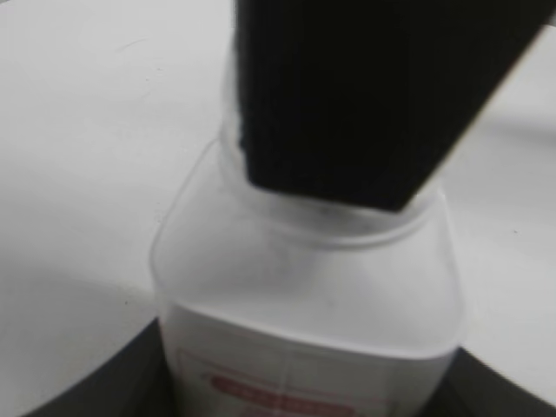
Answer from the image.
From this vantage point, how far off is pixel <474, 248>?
17.5 centimeters.
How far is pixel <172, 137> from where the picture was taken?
21.1 centimeters.
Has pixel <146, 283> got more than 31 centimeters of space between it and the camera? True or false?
False.
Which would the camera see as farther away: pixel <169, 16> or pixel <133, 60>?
Pixel <169, 16>.
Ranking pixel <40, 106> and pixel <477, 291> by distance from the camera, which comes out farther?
Pixel <40, 106>.
